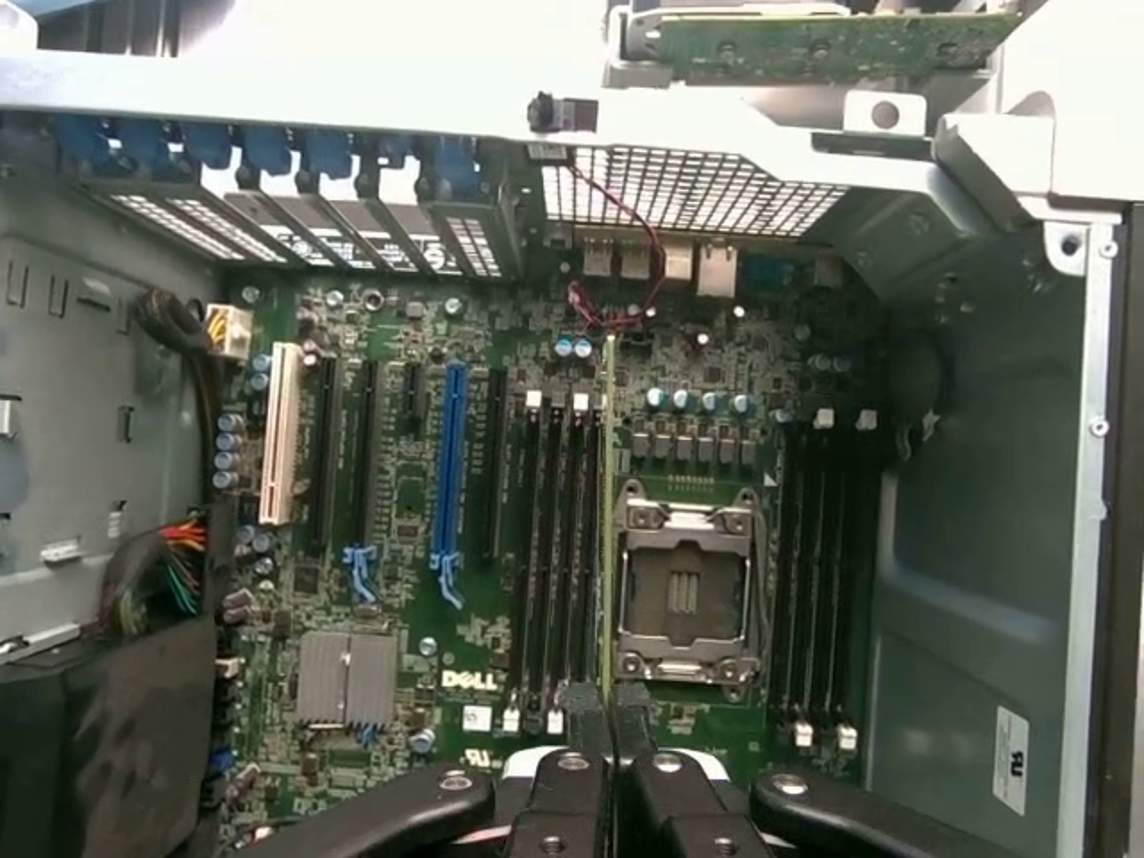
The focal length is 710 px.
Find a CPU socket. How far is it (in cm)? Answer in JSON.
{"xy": [692, 617], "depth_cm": 33.5}
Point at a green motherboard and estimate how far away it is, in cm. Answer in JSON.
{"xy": [438, 567], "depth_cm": 32.8}
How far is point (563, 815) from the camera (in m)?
0.092
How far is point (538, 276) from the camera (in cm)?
34.3
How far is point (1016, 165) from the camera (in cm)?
19.7
